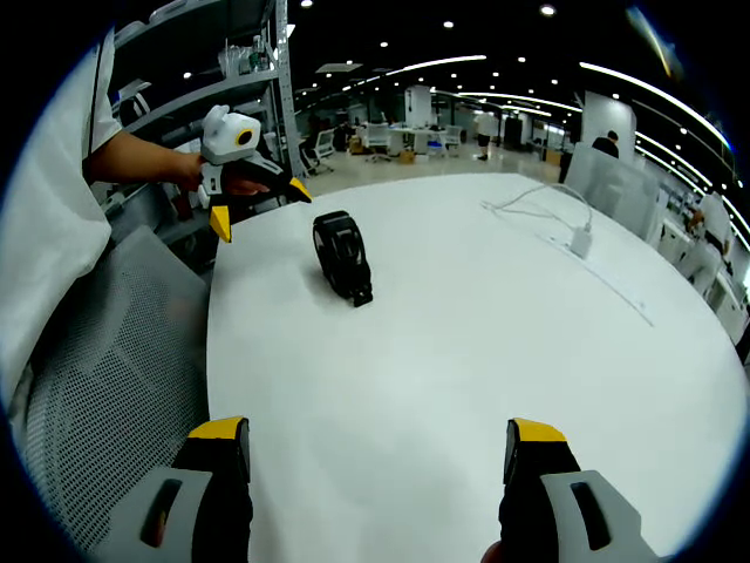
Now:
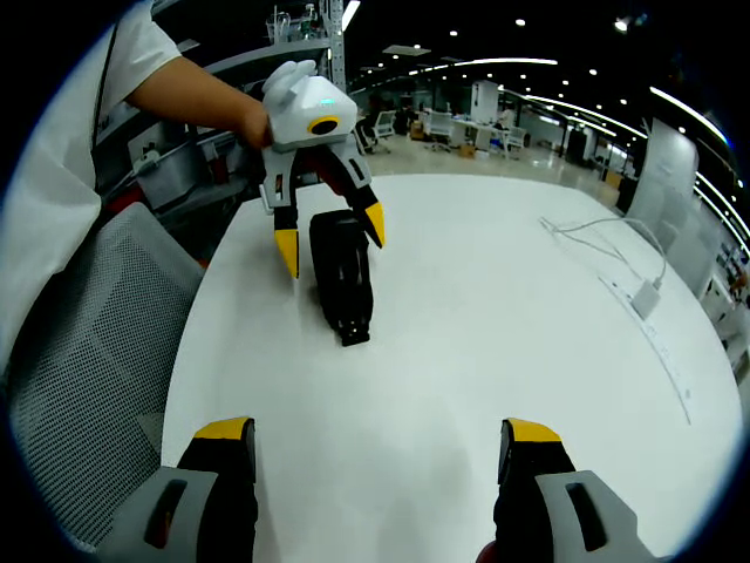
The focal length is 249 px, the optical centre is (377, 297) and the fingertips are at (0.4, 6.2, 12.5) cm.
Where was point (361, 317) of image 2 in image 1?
[363, 285]
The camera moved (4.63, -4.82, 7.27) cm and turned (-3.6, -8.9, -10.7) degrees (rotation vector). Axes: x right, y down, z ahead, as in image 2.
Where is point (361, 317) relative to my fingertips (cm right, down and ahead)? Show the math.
Match in image 1: (363, 285)
Lens distortion: small
Corrected for the turn = (363, 285) rotated by (3.6, 8.9, 10.7) degrees = (406, 270)
Shift in y = 270 - 317 = -47 px
Pixels from centre = 270 - 297 = -27 px
Depth = (focal length * move down - pixels from centre * move ahead) / shift = (249 * (-4.82) - (-27) * 7.27) / (-47) = (-1200.18 - (-196.29)) / (-47) = -1003.89 / (-47) = 21.4 cm
Right of the camera = (x - centre x) * depth / focal length = (361 - 377) * 21.4 / 249 = -1.4 cm
Down from the camera = (y - centre y) * depth / focal length = (317 - 297) * 21.4 / 249 = 1.7 cm
Offset = (right, down, depth) - fingertips = (-1.4, 1.7, 21.4) - (0.4, 6.2, 12.5) = (-1.8, -4.5, 8.9) cm
Is that point where the fingertips would close? no
